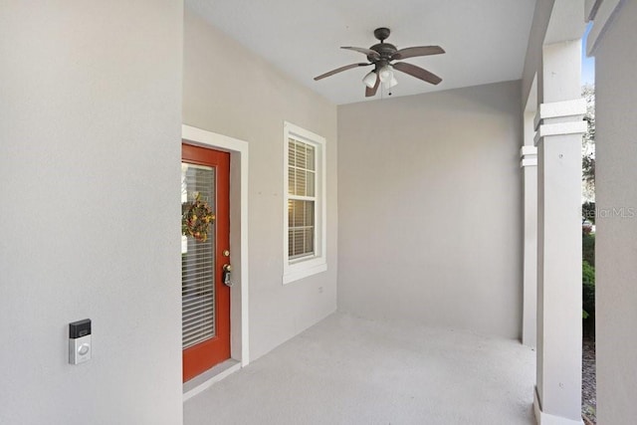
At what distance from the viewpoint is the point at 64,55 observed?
51.3 inches

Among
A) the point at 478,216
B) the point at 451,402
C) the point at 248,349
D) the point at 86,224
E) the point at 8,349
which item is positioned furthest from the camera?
the point at 478,216

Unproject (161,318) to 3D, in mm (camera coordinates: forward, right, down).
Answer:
(1657, -731, 492)

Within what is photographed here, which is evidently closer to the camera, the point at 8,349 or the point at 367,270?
the point at 8,349

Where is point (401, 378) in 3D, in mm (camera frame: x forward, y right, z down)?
(3010, 703, 1407)

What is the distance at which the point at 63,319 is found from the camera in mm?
1292

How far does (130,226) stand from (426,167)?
145 inches

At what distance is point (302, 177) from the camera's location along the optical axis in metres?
4.47

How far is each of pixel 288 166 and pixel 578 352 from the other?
302 centimetres

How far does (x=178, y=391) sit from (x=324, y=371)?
5.45 feet

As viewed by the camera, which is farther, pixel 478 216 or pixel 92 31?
pixel 478 216

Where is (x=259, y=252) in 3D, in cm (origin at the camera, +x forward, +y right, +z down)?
(346, -58, 39)

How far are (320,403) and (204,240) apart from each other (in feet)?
4.99

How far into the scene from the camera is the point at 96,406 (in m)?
1.39

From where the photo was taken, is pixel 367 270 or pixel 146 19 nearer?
pixel 146 19

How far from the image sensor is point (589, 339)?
374 centimetres

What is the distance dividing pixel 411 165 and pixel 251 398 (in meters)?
3.21

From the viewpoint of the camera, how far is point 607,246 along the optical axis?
3.35ft

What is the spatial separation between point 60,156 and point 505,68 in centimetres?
393

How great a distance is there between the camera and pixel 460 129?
4.26 metres

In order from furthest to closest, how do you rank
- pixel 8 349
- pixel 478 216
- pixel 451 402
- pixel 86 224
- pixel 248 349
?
pixel 478 216 → pixel 248 349 → pixel 451 402 → pixel 86 224 → pixel 8 349

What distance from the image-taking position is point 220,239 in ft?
10.4

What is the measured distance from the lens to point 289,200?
4176mm
